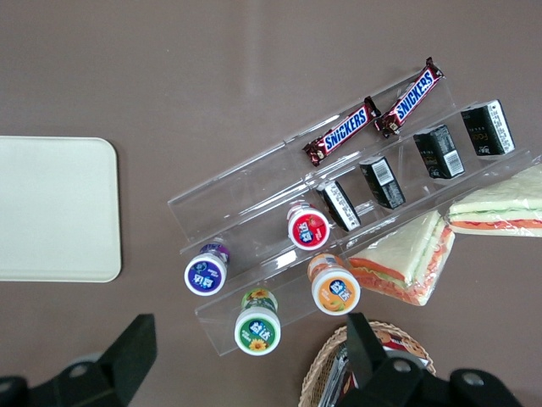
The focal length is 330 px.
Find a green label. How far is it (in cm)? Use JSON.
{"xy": [257, 334], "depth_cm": 38.6}
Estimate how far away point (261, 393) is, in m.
0.649
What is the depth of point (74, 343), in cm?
63.2
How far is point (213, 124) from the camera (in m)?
0.579
